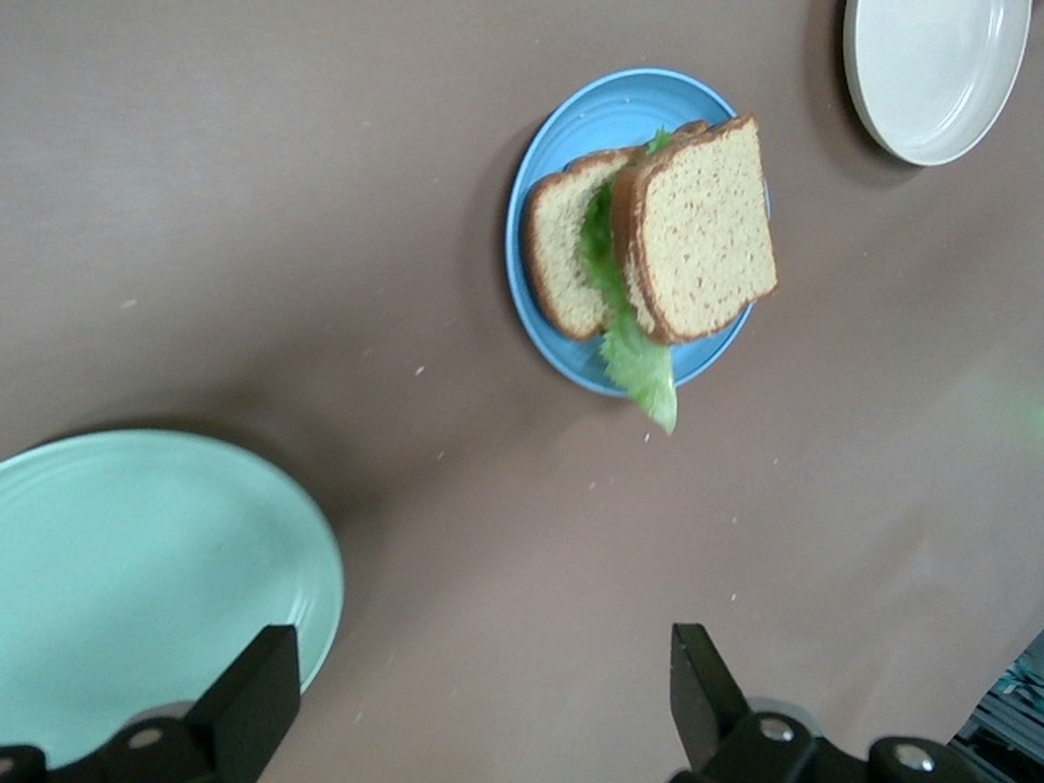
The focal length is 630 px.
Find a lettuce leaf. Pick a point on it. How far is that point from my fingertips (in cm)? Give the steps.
Where the fingertips would meet: pixel (487, 637), depth: about 16.4 cm
Lettuce leaf: pixel (641, 349), depth: about 37.3 cm
Forward = object depth - fingertip depth = 37.3 - 16.4 = 20.9 cm
Right of the fingertips: about 7.8 cm
Down from the fingertips: about -9.1 cm
Distance = sqrt(forward^2 + right^2 + down^2) = sqrt(20.9^2 + 7.8^2 + (-9.1)^2) = 24.1 cm
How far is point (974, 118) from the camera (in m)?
0.50
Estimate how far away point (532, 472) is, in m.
0.42
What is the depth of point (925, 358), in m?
0.58
